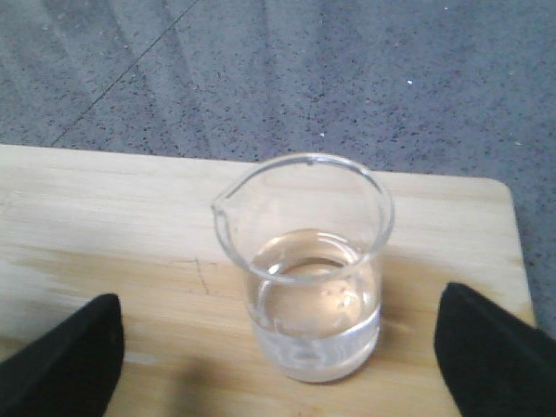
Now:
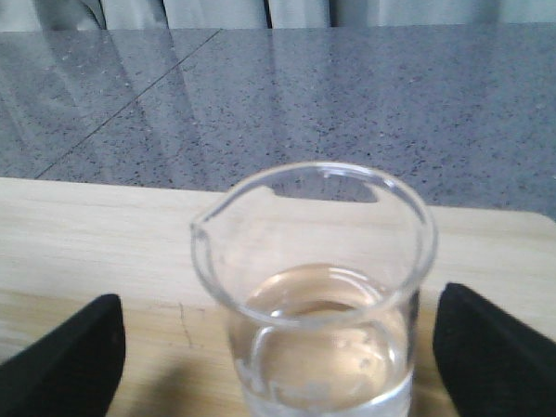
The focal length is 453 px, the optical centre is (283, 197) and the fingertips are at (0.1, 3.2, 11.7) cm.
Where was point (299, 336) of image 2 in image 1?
[294, 287]
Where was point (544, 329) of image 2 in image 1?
[487, 276]
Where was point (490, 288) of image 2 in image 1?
[448, 244]
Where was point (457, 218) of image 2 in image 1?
[426, 184]
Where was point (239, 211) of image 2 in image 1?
[247, 192]
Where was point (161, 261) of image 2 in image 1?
[177, 223]
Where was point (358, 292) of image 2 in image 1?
[339, 250]
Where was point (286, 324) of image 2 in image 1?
[286, 281]
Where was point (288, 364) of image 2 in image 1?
[286, 306]
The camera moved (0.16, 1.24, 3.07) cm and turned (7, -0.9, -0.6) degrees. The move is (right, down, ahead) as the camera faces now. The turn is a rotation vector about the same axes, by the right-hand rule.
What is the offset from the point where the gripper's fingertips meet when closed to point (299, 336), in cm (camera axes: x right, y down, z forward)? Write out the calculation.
Match in image 1: (294, 287)
Lens distortion: small
Corrected for the turn = (294, 287) rotated by (-7, 0.9, 0.6) degrees = (300, 346)
Disparity in y = 346 − 336 = 10 px
Pixels from centre = 346 − 197 = 149 px
Depth = (focal length × move down − pixels from centre × move ahead) ÷ disparity = (453 × 1.24 − 149 × 3.07) ÷ 10 = (561.72 − 457.43) ÷ 10 = 104.29 ÷ 10 = 10.4 cm
Right of the camera = (x − centre x) × depth ÷ focal length = (299 − 283) × 10.4 ÷ 453 = 0.4 cm
Down from the camera = (y − centre y) × depth ÷ focal length = (336 − 197) × 10.4 ÷ 453 = 3.2 cm
Offset = (right, down, depth) − fingertips = (0.4, 3.2, 10.4) − (0.1, 3.2, 11.7) = (0.3, 0.0, -1.3) cm
Between the fingers? yes
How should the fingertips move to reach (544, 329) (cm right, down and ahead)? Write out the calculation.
Match in image 1: (487, 276)
Lens distortion: small
Corrected for the turn = (487, 276) rotated by (-7, 0.9, 0.6) degrees = (501, 338)
Disparity in x = 501 − 544 = -43 px
Pixels from centre = 501 − 283 = 218 px
Depth = (focal length × move right − pixels from centre × move ahead) ÷ disparity = (453 × 0.16 − 218 × 3.07) ÷ (-43) = (72.48 − 669.26) ÷ (-43) = -596.78 ÷ (-43) = 13.9 cm
Right of the camera = (x − centre x) × depth ÷ focal length = (544 − 283) × 13.9 ÷ 453 = 8.0 cm
Down from the camera = (y − centre y) × depth ÷ focal length = (329 − 197) × 13.9 ÷ 453 = 4.1 cm
Offset = (right, down, depth) − fingertips = (8.0, 4.1, 13.9) − (0.1, 3.2, 11.7) = (7.9, 0.9, 2.2) cm
Between the fingers? no
